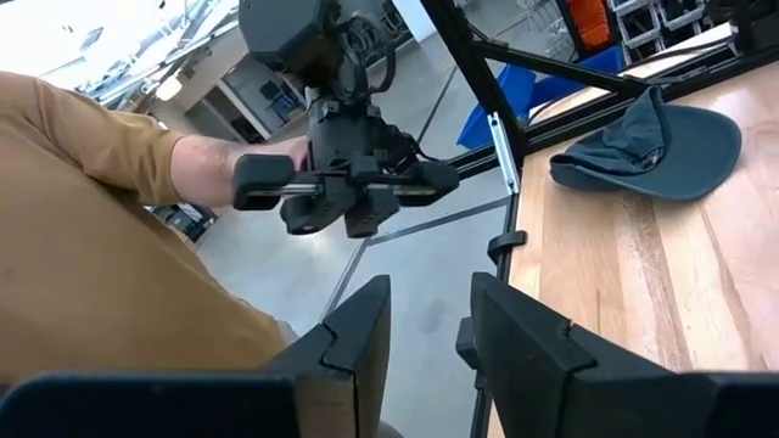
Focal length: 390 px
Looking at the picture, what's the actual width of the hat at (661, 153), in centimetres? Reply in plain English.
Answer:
To fit around the hat at (661, 153), the fingers should spread 20 cm.
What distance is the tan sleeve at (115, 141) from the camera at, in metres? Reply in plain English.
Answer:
In camera coordinates, the tan sleeve at (115, 141) has a depth of 0.48 m.
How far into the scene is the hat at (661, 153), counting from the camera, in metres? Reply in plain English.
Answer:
In camera coordinates, the hat at (661, 153) has a depth of 0.51 m.
